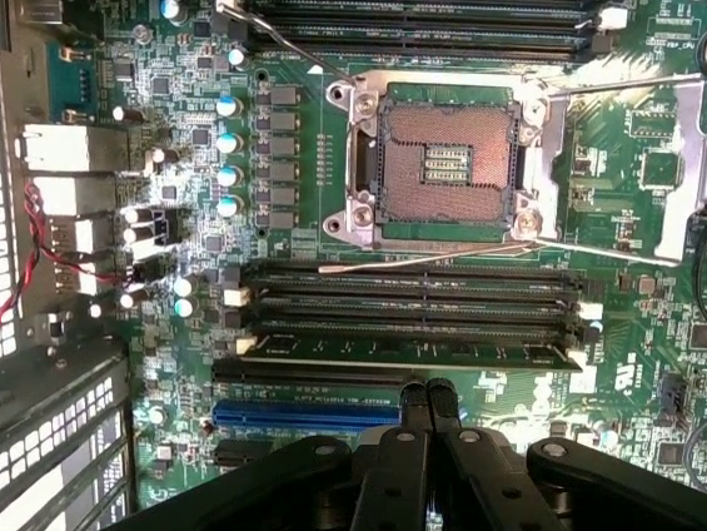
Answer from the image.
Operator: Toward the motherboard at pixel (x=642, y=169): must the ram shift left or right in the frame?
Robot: right
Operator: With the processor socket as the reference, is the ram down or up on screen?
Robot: down
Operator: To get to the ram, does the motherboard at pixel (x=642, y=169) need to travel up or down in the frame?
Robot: down
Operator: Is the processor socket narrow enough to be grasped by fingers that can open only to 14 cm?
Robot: yes
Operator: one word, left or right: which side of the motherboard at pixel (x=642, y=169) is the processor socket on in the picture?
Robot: left
